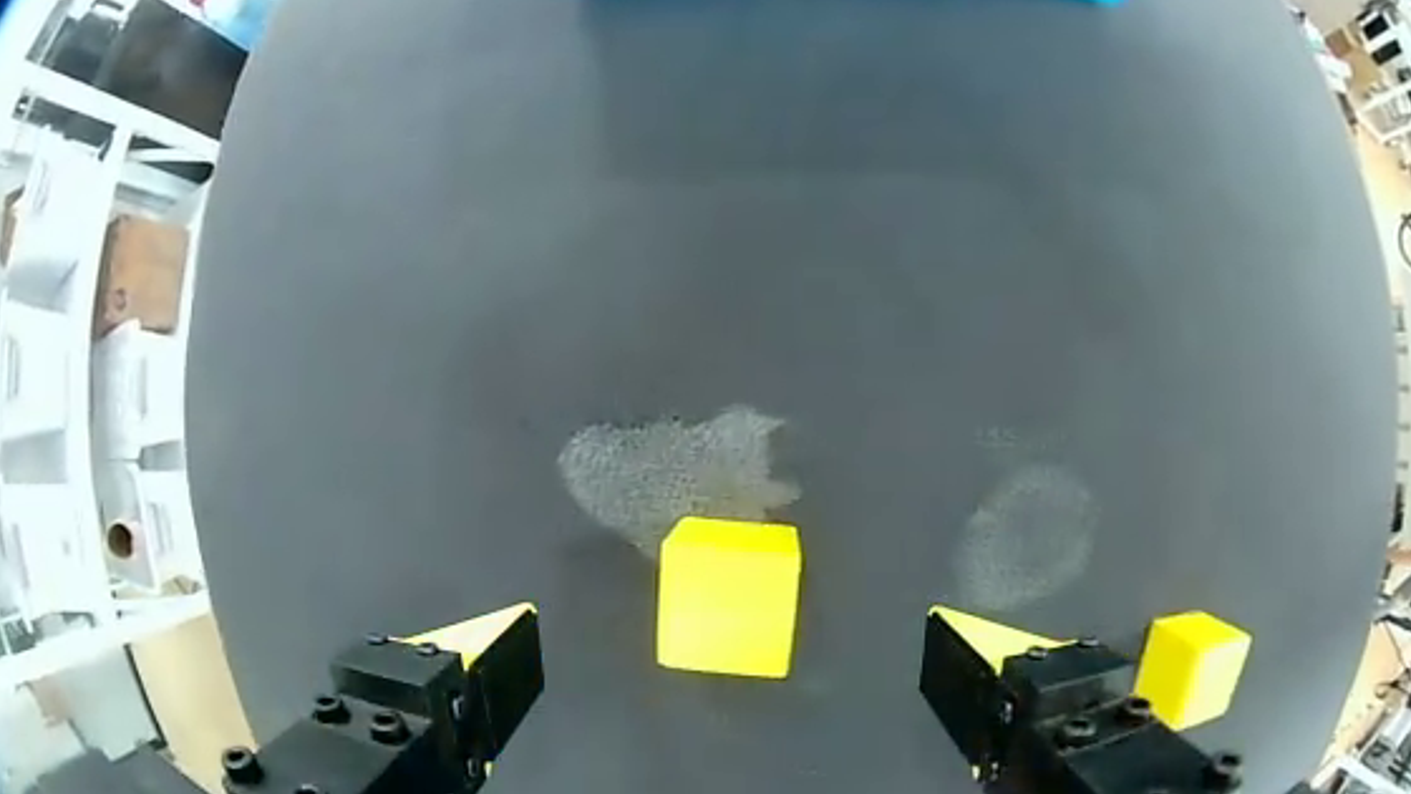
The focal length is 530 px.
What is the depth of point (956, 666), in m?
0.096
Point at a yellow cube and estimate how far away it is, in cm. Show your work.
Position in the image: (731, 573)
Endpoints: (657, 591), (795, 603)
Apparent size = sqrt((795 - 657)^2 + (603 - 591)^2) = 139 px
Actual size ≈ 3.0 cm
Depth = focal length * actual size / apparent size = 530 * 3.0 / 139 = 11.4 cm
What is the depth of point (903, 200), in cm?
13.6
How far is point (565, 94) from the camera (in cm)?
14.2
